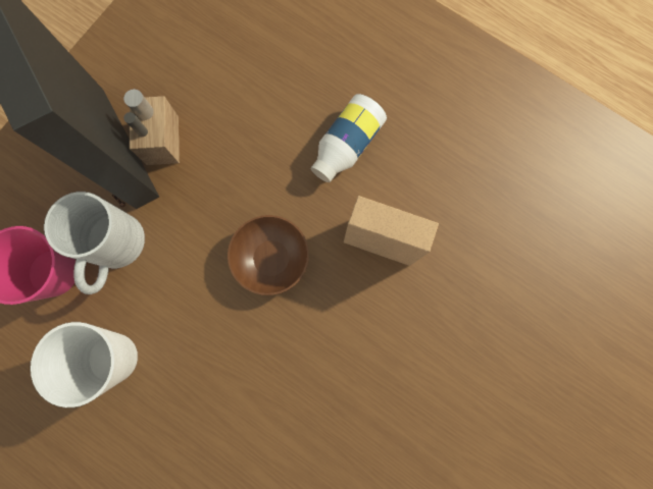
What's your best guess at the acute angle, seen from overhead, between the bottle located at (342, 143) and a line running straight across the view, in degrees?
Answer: 55
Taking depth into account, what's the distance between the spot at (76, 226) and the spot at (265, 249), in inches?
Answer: 9.0
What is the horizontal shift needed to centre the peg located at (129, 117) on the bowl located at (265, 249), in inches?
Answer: 8.3
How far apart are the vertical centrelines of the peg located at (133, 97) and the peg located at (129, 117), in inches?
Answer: 1.0
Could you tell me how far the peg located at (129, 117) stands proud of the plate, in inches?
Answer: 1.6
